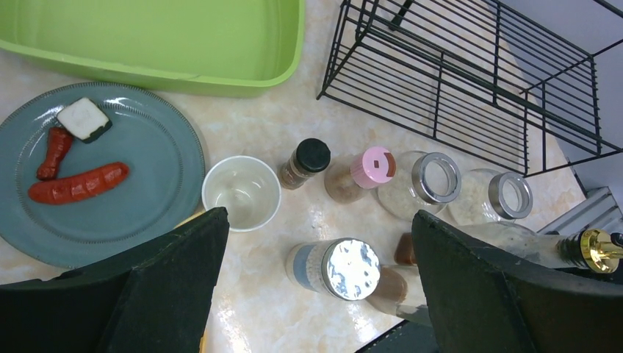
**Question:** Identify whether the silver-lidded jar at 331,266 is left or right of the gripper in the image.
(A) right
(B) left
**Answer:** (A)

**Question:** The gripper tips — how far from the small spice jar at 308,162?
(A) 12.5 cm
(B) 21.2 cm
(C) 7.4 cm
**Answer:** (B)

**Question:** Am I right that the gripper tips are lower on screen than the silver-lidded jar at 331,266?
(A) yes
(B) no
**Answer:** (B)

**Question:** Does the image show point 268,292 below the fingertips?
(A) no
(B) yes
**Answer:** (B)

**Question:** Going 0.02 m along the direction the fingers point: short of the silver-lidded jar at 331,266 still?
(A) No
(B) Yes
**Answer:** (B)

